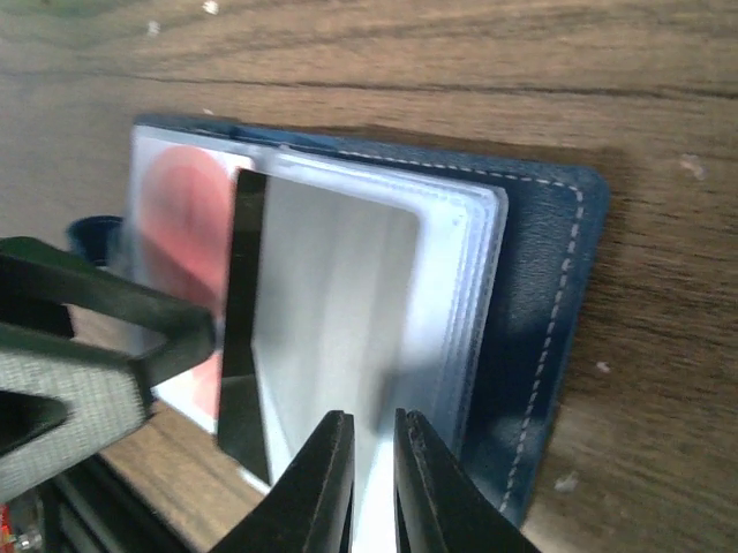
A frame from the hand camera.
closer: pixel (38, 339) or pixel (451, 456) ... Pixel (451, 456).
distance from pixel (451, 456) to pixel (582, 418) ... 31 mm.
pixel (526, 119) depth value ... 85 mm.
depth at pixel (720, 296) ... 71 mm.
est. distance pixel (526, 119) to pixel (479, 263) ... 29 mm.
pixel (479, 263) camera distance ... 83 mm.
